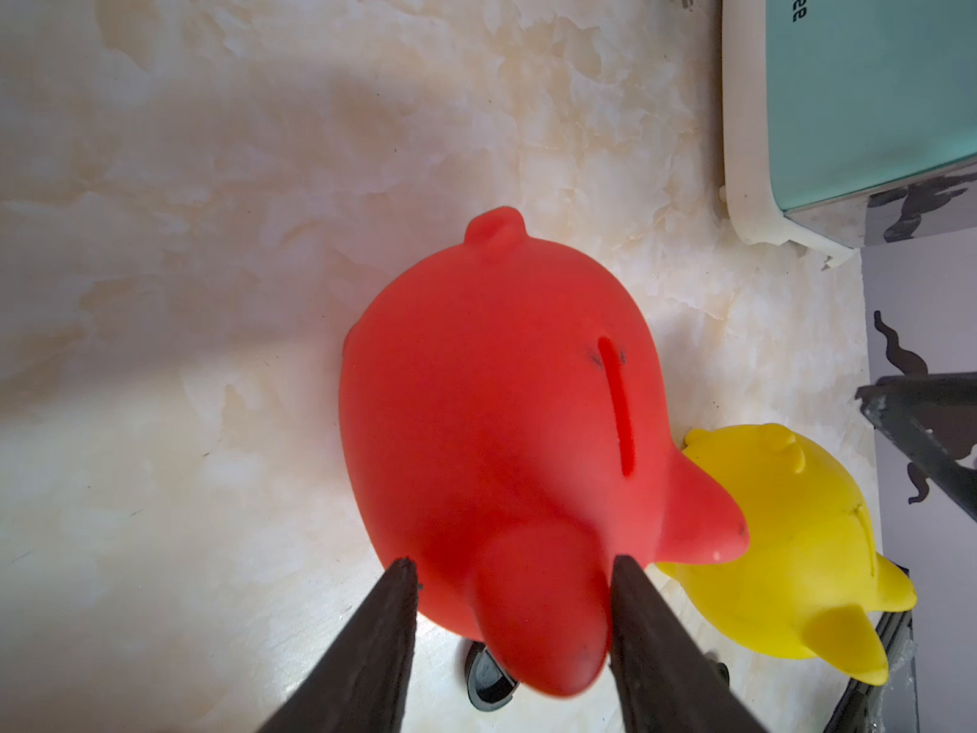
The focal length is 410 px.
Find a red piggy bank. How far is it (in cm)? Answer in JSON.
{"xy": [521, 471], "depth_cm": 9.0}
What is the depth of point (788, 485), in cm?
20.5
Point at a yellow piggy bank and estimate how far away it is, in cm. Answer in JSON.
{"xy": [789, 599], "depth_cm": 19.9}
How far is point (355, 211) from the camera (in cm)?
16.3
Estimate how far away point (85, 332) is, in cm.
11.9
